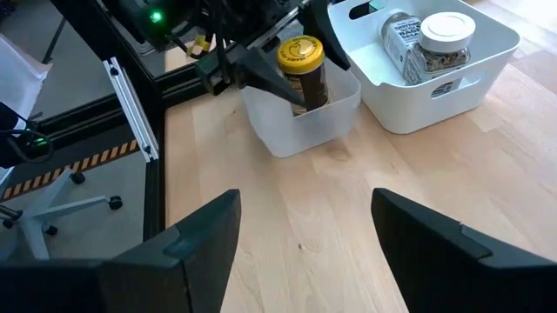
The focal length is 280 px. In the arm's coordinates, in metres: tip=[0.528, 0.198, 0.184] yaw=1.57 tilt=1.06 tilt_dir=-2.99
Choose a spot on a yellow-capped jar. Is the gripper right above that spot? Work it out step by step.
Yellow-capped jar: at (300, 55)
Going straight down, the gripper lands at: (345, 304)
Error right in the picture ≈ -0.002 m
Error up in the picture ≈ 0.204 m
Picture right, in the arm's axes = (cos(yaw), sin(yaw)) = (cos(1.57), sin(1.57)) = (0.001, 1.000)
Picture up, in the arm's axes = (-sin(yaw), cos(yaw)) = (-1.000, 0.001)
Move = error right × picture right + error up × picture up = -0.002 × (0.001, 1.000) + 0.204 × (-1.000, 0.001) = (-0.204, -0.002) m
New position = tip + move = (0.528, 0.198) + (-0.204, -0.002) = (0.324, 0.196) m
Length of the move = √((-0.204)² + (-0.002)²) = 0.204 m
Lined up (within 0.02 m)? 0.204 ≥ 0.02, so no
